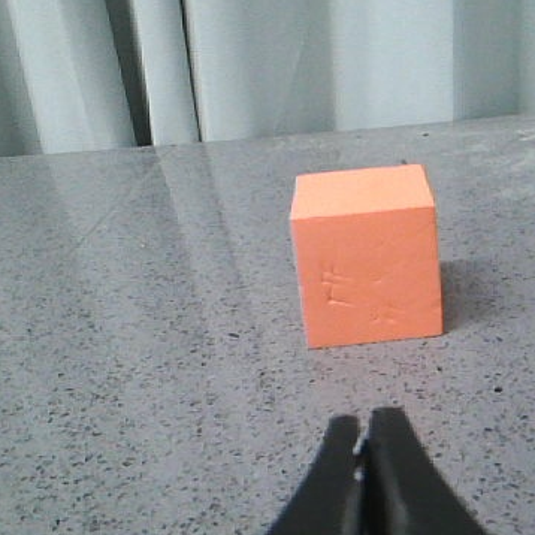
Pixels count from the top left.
sideways offset of the orange block located at (x=363, y=223) from fingertips:
Left 0.5 cm
TCP approach offset of the orange block located at (x=363, y=223):
18.6 cm
